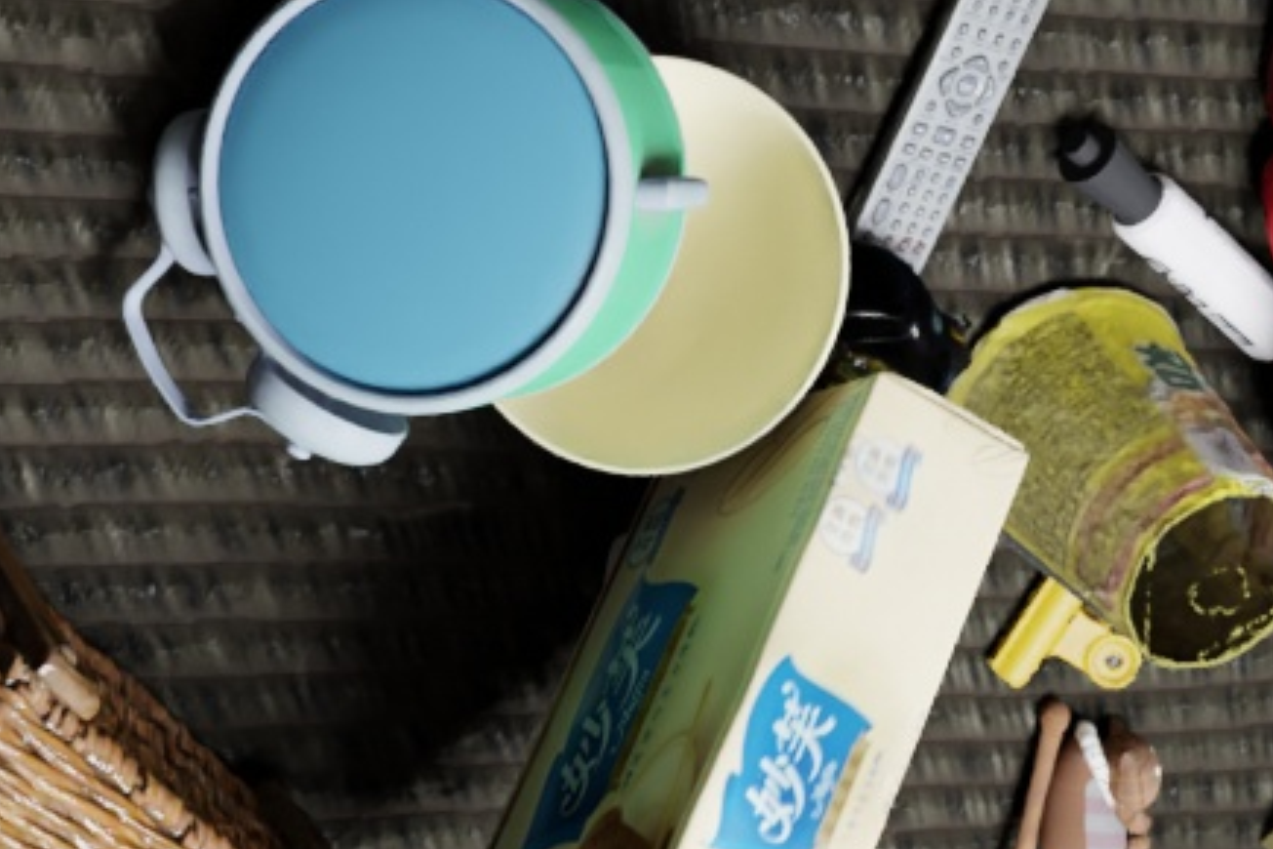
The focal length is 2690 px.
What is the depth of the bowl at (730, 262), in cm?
79.0
